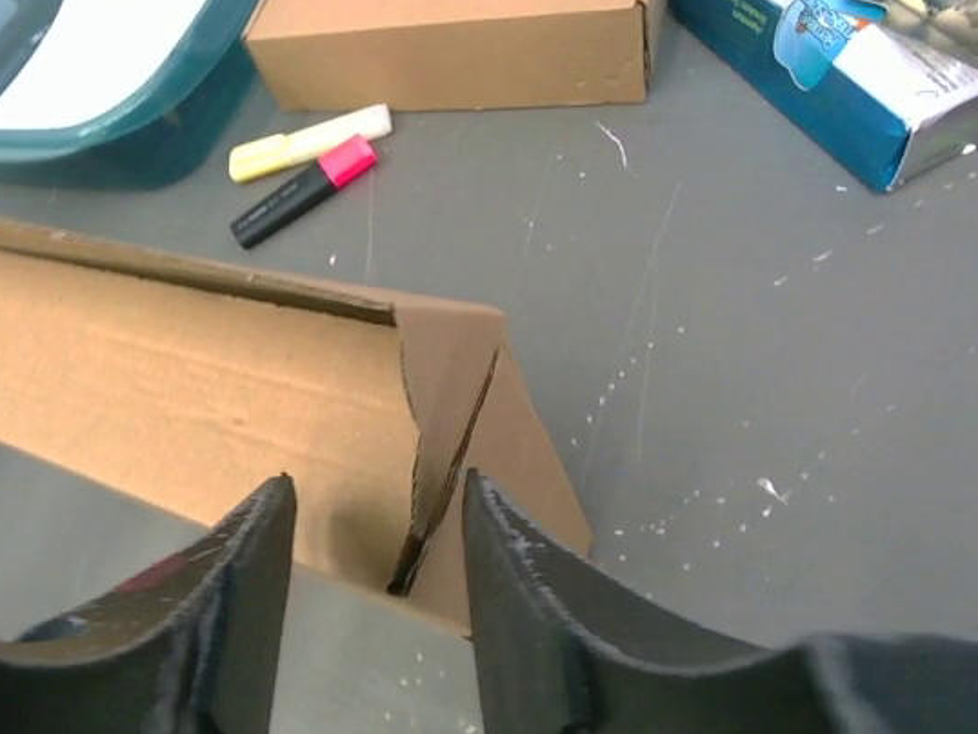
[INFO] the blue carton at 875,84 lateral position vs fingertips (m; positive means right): 0.225
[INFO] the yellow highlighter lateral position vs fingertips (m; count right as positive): -0.079
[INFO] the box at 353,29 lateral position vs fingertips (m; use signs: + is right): -0.021
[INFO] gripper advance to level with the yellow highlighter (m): 0.357
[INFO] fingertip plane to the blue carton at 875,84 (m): 0.237
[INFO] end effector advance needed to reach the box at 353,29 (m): 0.375
